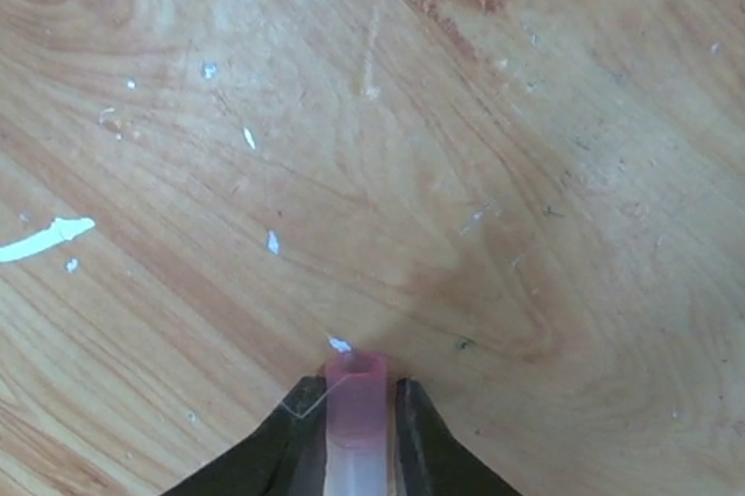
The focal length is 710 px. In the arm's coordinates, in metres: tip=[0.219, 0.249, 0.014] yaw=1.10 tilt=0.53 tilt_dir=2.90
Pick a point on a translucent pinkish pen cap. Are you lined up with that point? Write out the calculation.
Translucent pinkish pen cap: pixel (355, 370)
Spot straight below the gripper: (362, 397)
Offset right in the image: about -0.002 m
Offset up in the image: about 0.006 m
Image right, in the arm's axes = (cos(yaw), sin(yaw)) = (cos(1.10), sin(1.10)) = (0.454, 0.891)
Image up, in the arm's axes = (-sin(yaw), cos(yaw)) = (-0.891, 0.454)
Move = offset right * image right + offset up * image up = -0.002 * (0.454, 0.891) + 0.006 * (-0.891, 0.454) = (-0.006, 0.001) m
Target = tip + move = (0.219, 0.249) + (-0.006, 0.001) = (0.213, 0.250) m
Length of the move = sqrt((-0.006)^2 + 0.001^2) = 0.006 m
Lined up (within 0.02 m)? 0.006 < 0.02, so yes
